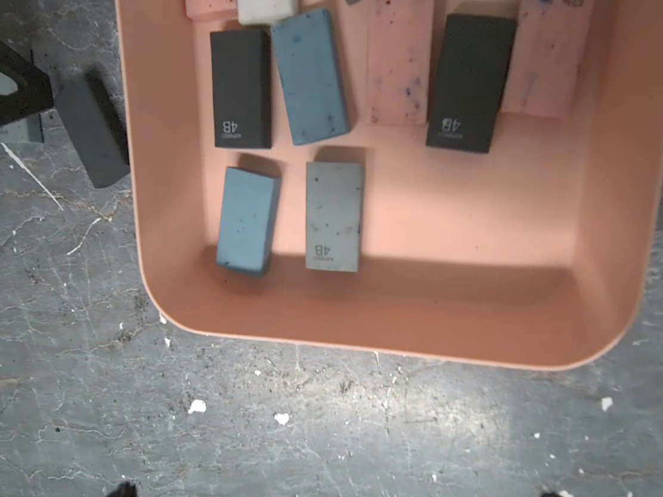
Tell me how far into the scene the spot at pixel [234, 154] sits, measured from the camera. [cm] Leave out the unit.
19.9
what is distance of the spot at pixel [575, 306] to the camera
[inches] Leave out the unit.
6.2
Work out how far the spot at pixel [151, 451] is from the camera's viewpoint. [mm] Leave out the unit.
241
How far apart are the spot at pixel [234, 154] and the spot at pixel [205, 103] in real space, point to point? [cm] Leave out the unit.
2.5
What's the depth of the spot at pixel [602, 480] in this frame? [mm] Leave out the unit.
179
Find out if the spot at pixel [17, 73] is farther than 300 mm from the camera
No.
